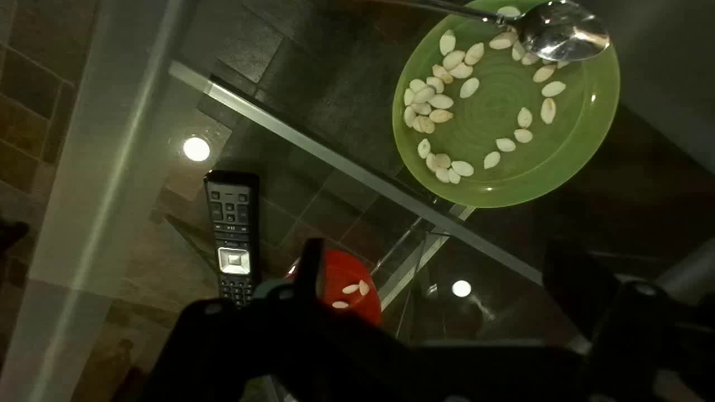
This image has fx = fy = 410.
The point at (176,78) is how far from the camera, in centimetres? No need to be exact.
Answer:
About 37 cm.
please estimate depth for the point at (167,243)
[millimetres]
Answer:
Close to 479 mm.
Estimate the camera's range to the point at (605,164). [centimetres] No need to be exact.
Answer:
The point at (605,164) sits about 40 cm away.
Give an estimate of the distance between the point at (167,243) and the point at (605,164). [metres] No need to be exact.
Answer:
Just about 0.48 m.
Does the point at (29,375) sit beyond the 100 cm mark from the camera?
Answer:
No.
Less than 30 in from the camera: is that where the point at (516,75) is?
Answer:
Yes.
